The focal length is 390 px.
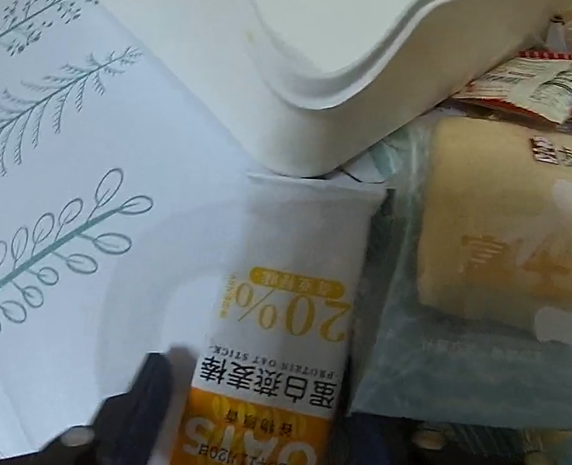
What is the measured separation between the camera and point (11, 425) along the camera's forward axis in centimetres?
10.3

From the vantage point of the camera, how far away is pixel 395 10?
0.209m

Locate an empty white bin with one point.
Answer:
(332, 5)

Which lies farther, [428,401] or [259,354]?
[259,354]

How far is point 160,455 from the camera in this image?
0.107m

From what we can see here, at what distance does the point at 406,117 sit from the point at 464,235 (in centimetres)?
6.5

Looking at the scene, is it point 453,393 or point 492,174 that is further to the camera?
point 492,174

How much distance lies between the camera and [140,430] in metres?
0.080

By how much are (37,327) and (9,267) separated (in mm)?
30

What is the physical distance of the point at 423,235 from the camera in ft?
0.368

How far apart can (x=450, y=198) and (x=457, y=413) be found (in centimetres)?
6.6

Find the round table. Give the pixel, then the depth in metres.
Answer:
(12, 192), 0.140 metres

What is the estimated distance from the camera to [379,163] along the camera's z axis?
0.159m

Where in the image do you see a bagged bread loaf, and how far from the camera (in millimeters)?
[539, 255], 94 millimeters

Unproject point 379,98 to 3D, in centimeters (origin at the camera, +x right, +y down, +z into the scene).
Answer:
(2.9, -4.1, 11.1)

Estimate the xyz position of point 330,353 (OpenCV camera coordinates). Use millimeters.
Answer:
(13, 35, 107)

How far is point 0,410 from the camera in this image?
0.105 meters

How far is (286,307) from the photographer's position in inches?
4.45

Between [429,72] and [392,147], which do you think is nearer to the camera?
[429,72]

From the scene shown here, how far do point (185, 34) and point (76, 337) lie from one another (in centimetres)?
11.4
